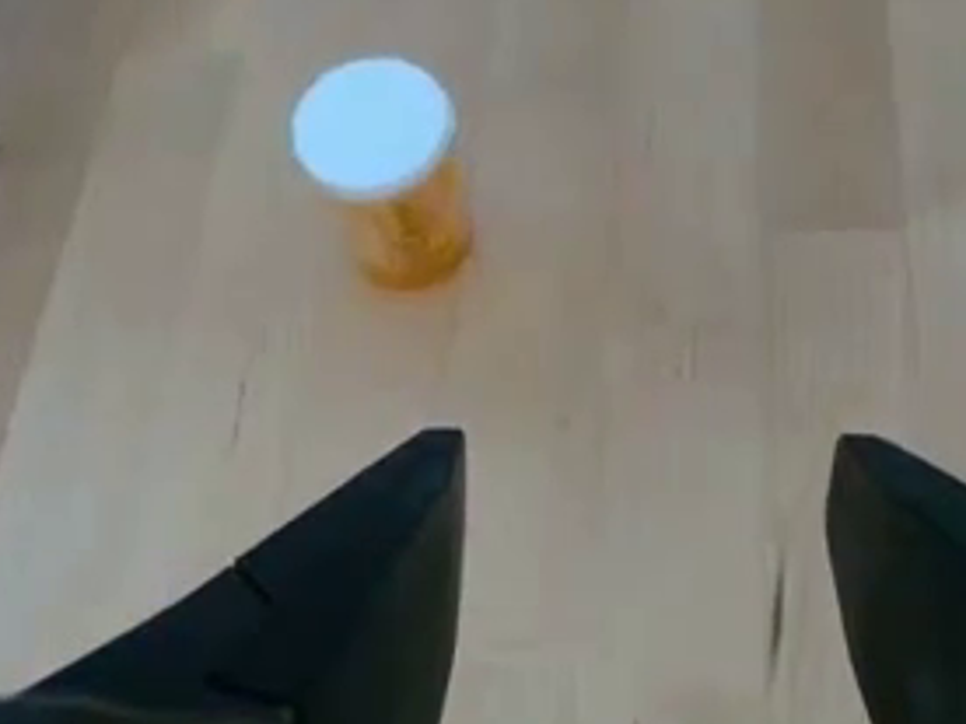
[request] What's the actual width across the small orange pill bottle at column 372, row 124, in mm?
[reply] 37
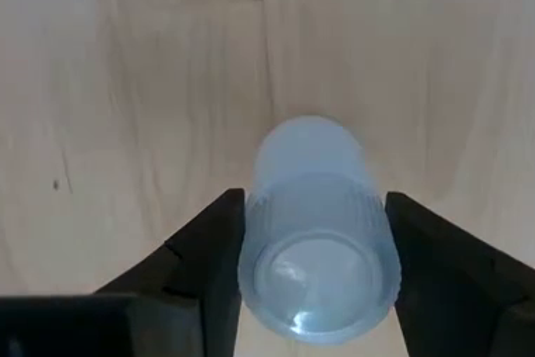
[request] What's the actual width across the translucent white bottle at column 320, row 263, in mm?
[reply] 28
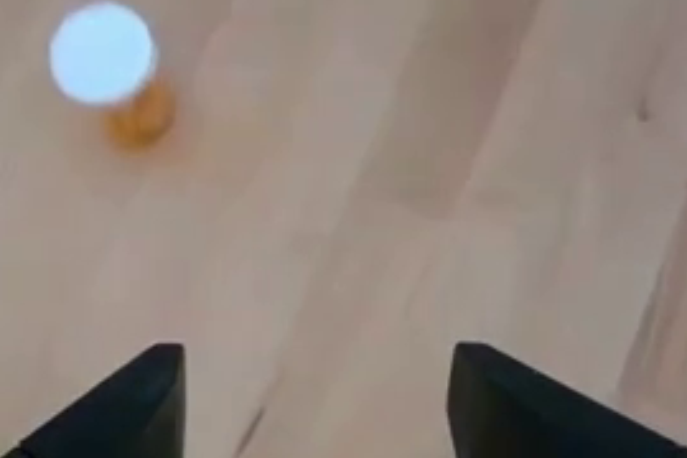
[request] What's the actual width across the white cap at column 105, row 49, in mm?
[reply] 44
